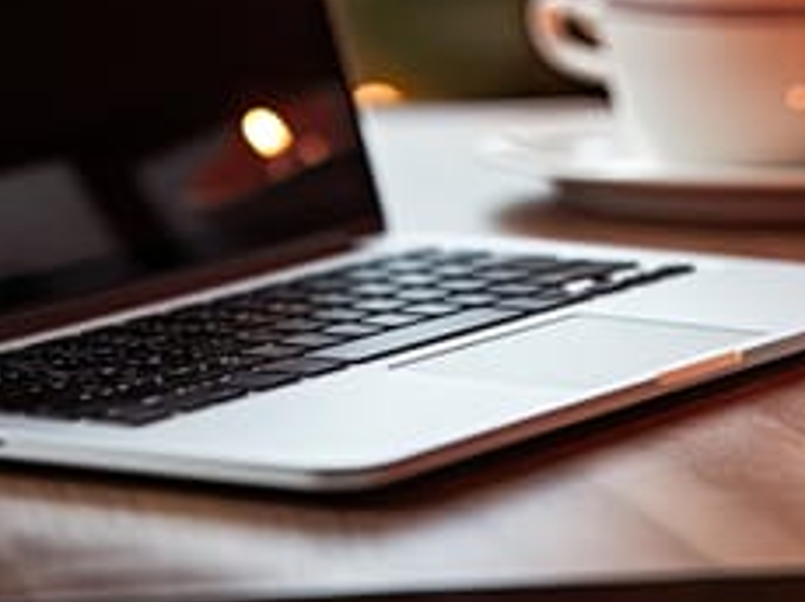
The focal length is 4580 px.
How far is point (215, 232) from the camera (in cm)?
124.1
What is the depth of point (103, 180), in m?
1.216
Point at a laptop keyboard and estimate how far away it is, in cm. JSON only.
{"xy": [264, 334], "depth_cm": 113.1}
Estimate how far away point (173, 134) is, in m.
1.247
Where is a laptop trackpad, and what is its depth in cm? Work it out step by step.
Position in the image: (586, 351)
Endpoints: (400, 365), (750, 337)
Span in the image = √((750 - 400)² + (365 - 337)²) = 351 px
Real span ≈ 8.5 cm
Depth = focal length · real span / span in the image = 4580 · 8.5 / 351 = 110.9 cm
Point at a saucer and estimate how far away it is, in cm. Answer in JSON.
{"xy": [680, 187], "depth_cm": 133.6}
